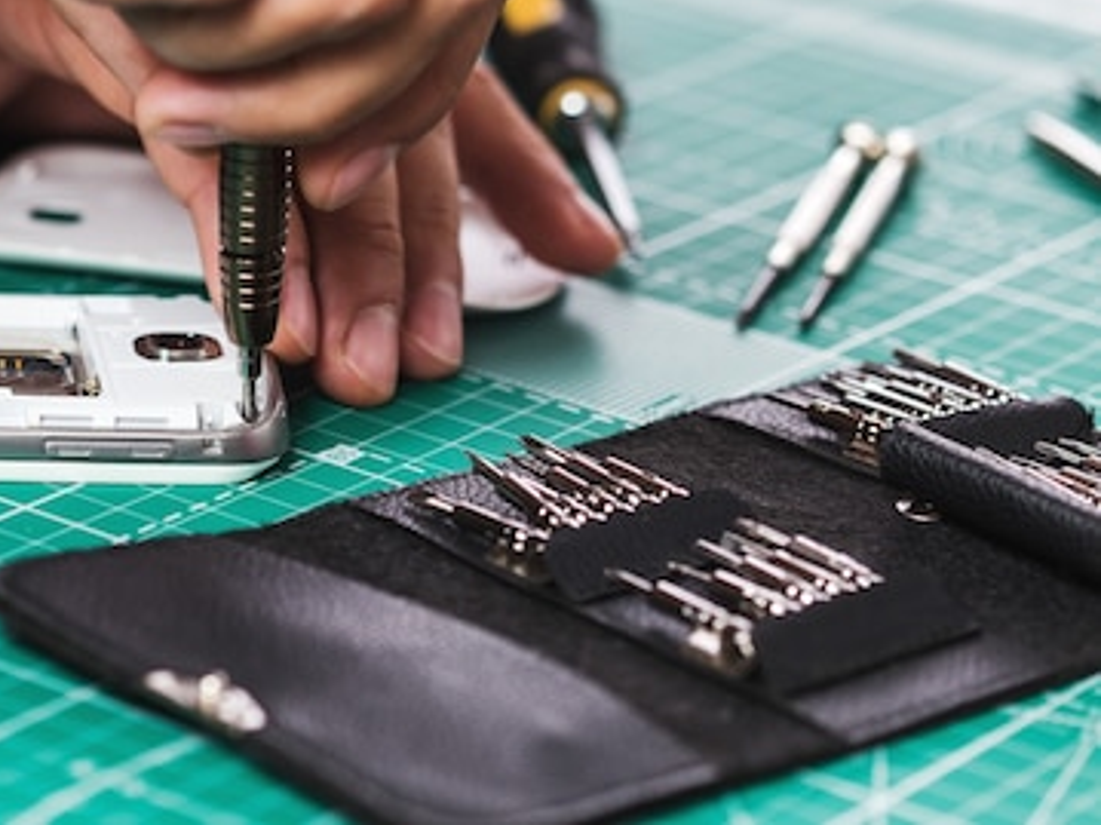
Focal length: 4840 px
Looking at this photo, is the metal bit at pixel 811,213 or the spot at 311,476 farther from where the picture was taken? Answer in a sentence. The more distant is the metal bit at pixel 811,213.
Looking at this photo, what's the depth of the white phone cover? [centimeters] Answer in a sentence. The white phone cover sits about 89.4 cm away.
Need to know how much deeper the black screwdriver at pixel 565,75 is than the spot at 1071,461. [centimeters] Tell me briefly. Around 19.0 cm, I think.
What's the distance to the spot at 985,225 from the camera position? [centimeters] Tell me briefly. 93.5 cm from the camera.
